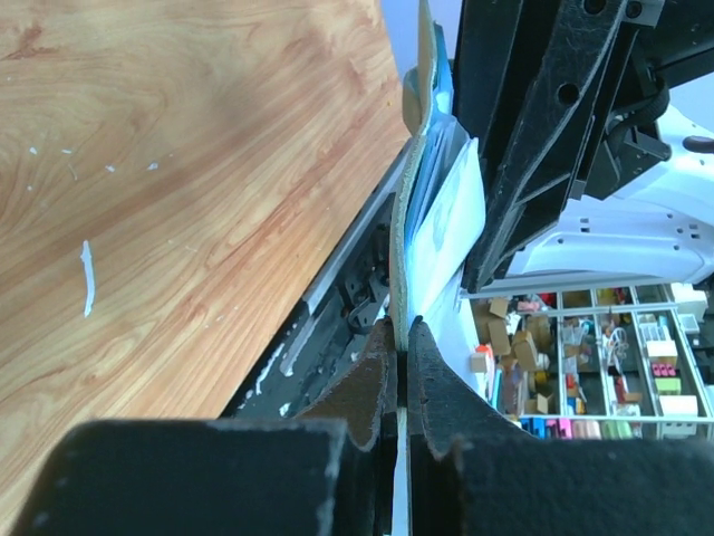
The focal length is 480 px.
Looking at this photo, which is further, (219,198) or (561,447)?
(219,198)

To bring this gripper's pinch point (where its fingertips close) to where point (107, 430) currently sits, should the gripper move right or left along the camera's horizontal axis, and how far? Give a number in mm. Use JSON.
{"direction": "left", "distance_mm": 32}

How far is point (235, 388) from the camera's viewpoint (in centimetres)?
30.9

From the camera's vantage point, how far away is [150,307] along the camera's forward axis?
0.26 metres

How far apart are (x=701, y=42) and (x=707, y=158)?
12.2cm

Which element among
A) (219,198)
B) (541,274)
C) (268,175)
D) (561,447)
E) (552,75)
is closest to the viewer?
(561,447)

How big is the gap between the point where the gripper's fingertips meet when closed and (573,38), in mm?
123

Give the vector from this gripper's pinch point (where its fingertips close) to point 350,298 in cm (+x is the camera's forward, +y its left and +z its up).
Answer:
(29.9, 1.9, -0.9)

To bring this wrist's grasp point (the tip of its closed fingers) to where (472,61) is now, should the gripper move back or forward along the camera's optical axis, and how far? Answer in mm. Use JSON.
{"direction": "forward", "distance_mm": 35}

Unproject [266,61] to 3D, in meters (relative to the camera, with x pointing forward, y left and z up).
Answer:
(0.373, 0.068, 0.155)

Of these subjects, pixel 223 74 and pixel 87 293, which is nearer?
pixel 87 293

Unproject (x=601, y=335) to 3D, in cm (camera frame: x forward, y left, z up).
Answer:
(485.5, -259.7, -71.8)

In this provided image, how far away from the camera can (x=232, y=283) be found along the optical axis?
0.32 meters

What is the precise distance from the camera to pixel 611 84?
0.20 metres

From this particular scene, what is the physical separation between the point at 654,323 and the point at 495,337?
6.951 feet

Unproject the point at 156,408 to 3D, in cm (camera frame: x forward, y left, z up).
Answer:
(25.4, 10.1, -7.1)

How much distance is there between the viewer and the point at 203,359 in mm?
286

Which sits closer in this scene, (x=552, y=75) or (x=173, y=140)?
(x=552, y=75)

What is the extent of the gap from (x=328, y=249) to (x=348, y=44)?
239 millimetres

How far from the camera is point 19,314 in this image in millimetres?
201

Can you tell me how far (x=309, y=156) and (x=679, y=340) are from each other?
5.26 m

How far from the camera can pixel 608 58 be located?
17.8 cm

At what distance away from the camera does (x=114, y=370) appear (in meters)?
0.23

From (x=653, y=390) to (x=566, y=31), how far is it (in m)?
4.98

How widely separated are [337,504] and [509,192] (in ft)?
0.52

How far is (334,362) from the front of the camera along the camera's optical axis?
41.7 centimetres

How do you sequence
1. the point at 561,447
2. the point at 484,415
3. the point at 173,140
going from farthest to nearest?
the point at 173,140
the point at 484,415
the point at 561,447
